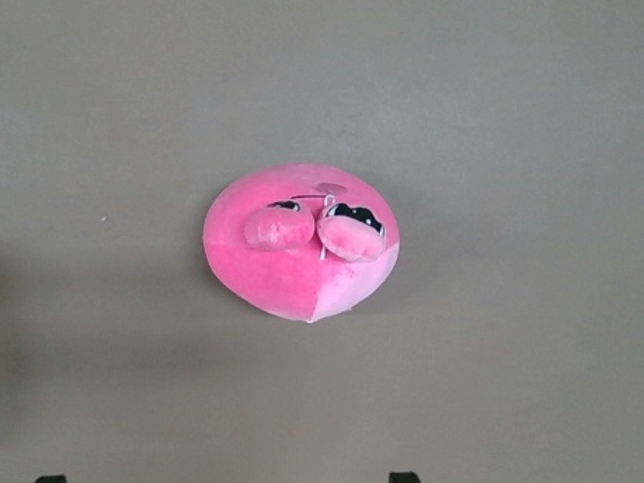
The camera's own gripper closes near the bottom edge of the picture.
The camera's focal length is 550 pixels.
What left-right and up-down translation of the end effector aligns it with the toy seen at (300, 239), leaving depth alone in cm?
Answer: 4.0 right, 6.4 up
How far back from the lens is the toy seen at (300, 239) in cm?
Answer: 41.5
